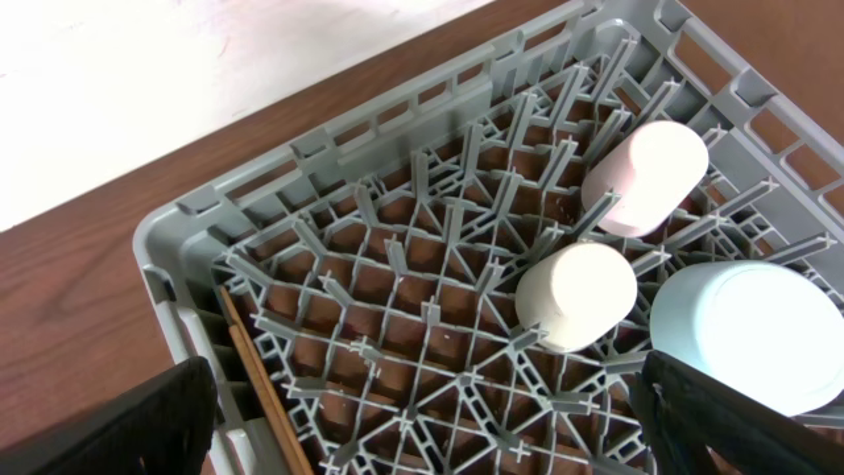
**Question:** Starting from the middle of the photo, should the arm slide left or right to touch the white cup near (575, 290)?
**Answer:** right

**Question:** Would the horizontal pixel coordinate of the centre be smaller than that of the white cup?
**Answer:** yes

